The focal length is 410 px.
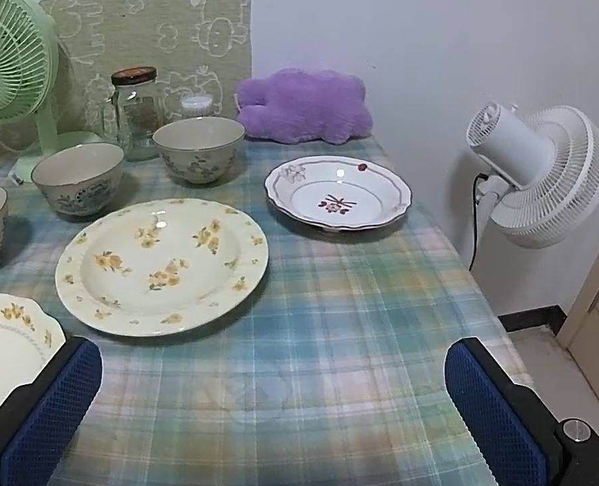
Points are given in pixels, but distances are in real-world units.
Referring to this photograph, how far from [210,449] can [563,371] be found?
1310mm

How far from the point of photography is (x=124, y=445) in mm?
246

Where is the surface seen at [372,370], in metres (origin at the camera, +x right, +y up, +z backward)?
(0.059, -0.101, -0.314)

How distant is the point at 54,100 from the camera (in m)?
0.65

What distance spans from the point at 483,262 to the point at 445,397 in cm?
85.2

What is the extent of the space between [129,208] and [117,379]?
0.21 metres

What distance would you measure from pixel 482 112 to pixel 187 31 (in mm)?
542

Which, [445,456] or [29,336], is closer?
[445,456]

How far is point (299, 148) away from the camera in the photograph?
660 mm

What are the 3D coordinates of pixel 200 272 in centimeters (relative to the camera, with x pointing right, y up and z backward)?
(-9.6, -2.9, -39.2)

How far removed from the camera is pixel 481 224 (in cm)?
74.8

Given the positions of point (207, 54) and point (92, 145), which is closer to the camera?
point (92, 145)

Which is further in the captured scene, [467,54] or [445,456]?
[467,54]

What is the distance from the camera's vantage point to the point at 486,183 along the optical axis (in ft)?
2.30

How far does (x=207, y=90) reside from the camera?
0.69 m

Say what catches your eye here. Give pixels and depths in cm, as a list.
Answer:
- maroon flower (333, 206): 50.3 cm
- plaid tablecloth (310, 367): 31.5 cm
- white fan (538, 173): 64.1 cm

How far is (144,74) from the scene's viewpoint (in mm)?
543

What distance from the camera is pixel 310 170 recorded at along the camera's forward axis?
0.55m
